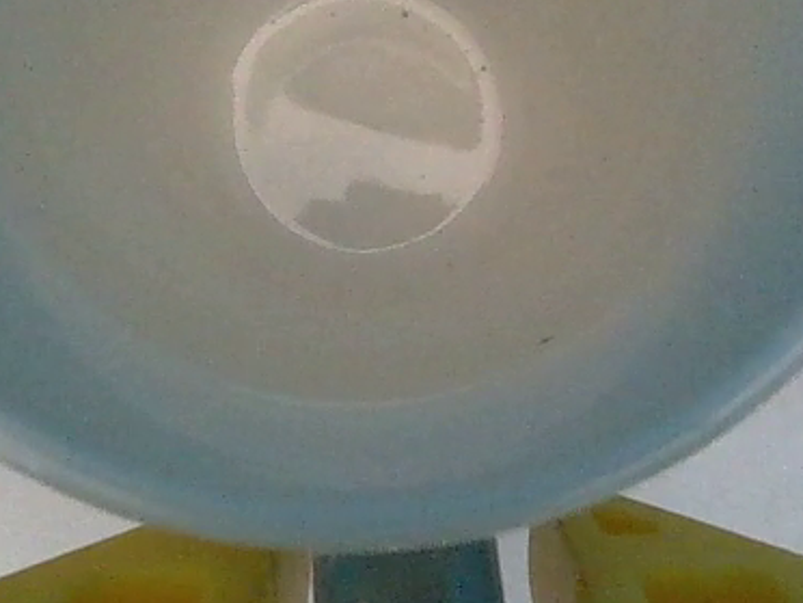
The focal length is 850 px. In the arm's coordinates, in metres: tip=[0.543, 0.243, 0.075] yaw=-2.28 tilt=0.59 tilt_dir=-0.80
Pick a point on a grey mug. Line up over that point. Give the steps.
Grey mug: pixel (363, 7)
Where the gripper would land: (399, 450)
Error right in the image ≈ -0.006 m
Error up in the image ≈ 0.075 m
Image right, in the arm's axes = (cos(yaw), sin(yaw)) = (cos(-2.28), sin(-2.28)) = (-0.651, -0.759)
Image up, in the arm's axes = (-sin(yaw), cos(yaw)) = (0.759, -0.651)
Move = error right × image right + error up × image up = -0.006 × (-0.651, -0.759) + 0.075 × (0.759, -0.651) = (0.061, -0.044) m
New position = tip + move = (0.543, 0.243) + (0.061, -0.044) = (0.604, 0.199) m
Distance to move = √(0.061² + (-0.044)²) = 0.075 m
Already lined up (within 0.02 m)? 0.075 ≥ 0.02, so no
